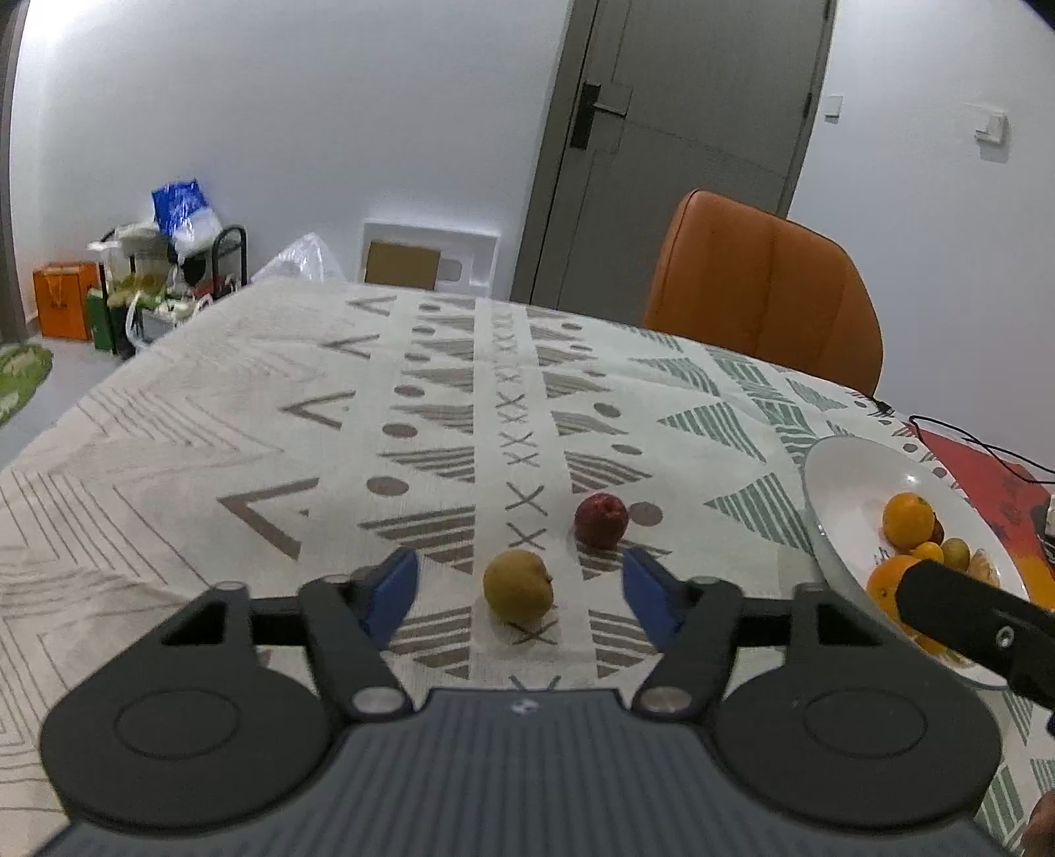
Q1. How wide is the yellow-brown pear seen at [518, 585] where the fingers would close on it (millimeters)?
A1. I'd estimate 26 mm.

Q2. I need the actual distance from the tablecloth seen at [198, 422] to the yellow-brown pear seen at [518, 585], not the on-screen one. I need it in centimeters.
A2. Around 20 cm.

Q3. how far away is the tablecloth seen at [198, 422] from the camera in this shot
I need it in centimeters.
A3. Its depth is about 23 cm.

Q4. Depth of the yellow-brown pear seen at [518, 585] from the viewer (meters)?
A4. About 0.17 m from the camera.

